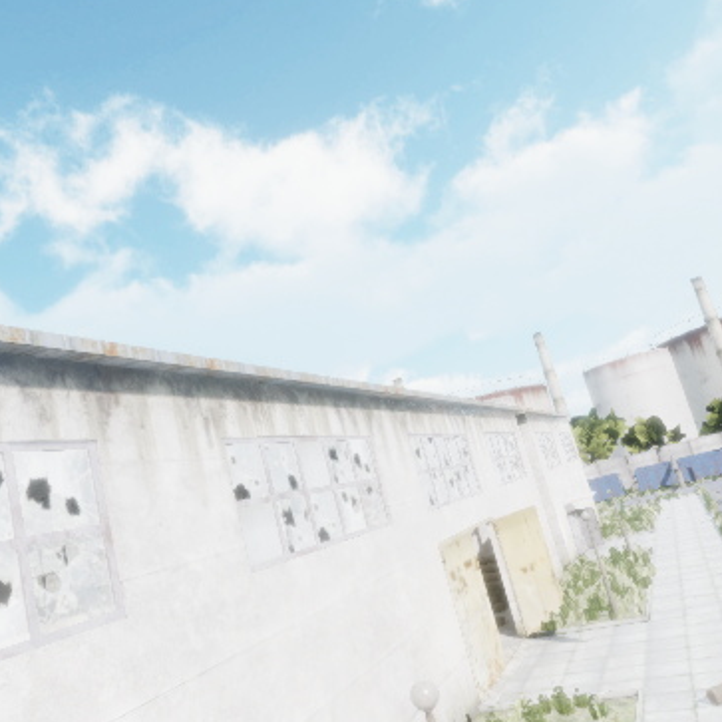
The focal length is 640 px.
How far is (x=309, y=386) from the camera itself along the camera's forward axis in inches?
496

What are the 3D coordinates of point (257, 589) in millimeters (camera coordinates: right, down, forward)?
(-1551, 3443, 9286)

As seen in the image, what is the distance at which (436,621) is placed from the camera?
14652 millimetres

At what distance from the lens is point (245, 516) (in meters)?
36.0

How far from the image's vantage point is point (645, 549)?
30998 mm

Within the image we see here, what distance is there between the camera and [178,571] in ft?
26.3

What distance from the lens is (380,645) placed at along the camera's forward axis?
11985 mm

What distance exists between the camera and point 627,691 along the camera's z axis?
13880 millimetres

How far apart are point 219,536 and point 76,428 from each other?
2.68 m

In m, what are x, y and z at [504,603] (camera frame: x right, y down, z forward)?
(5.73, 9.88, 25.32)

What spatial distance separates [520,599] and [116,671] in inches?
659

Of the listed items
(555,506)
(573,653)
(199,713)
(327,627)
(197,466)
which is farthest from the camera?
(555,506)

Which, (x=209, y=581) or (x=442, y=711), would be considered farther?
(x=442, y=711)

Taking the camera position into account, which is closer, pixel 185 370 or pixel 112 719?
pixel 112 719

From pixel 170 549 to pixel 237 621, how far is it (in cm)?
157

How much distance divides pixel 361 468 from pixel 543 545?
41.1 feet

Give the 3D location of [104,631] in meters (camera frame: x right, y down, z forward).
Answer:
(-2.81, 2.98, 6.75)

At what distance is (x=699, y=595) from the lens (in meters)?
20.5

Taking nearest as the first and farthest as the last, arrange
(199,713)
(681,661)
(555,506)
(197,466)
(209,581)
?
1. (199,713)
2. (209,581)
3. (197,466)
4. (681,661)
5. (555,506)

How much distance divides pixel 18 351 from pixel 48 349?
0.30 meters

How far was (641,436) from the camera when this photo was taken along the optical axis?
6822cm

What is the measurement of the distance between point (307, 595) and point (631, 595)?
51.9 ft

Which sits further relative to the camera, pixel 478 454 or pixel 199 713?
pixel 478 454
